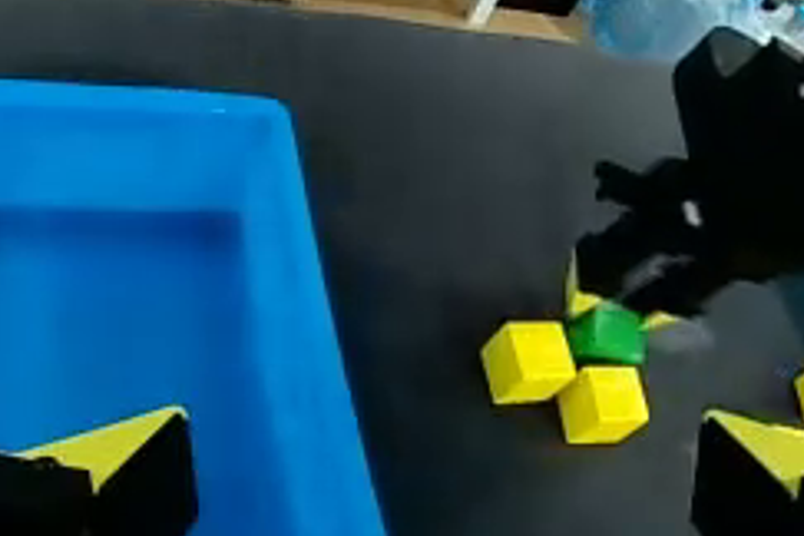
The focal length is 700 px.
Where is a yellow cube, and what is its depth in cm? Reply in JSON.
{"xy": [524, 358], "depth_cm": 31.2}
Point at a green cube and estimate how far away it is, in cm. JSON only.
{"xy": [603, 335], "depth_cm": 34.0}
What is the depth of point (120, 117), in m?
0.262
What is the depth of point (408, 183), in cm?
39.6
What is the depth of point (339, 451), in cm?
20.9
